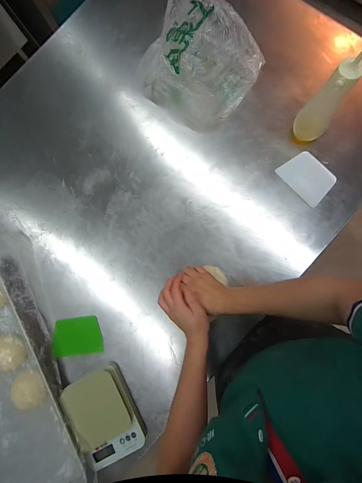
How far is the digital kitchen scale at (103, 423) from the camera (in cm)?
54.4
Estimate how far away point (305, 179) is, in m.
0.586
